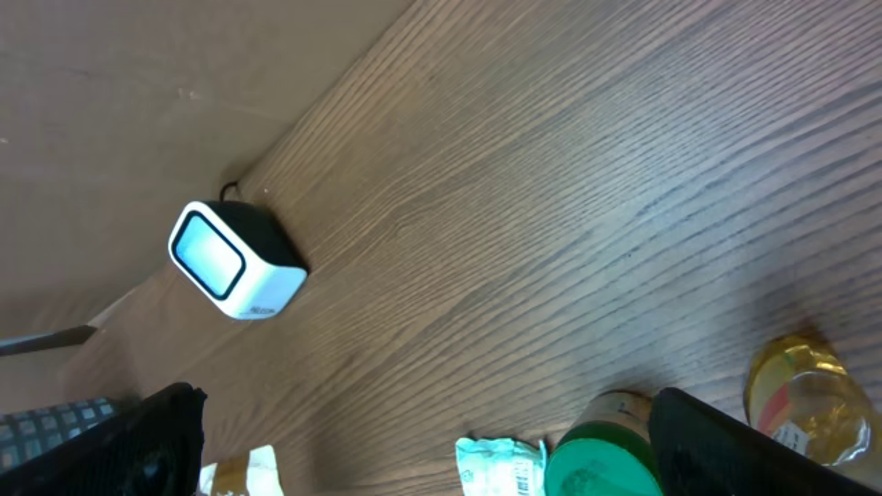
Measured from the fingertips, the bottle at (806, 401) is 20 centimetres away.
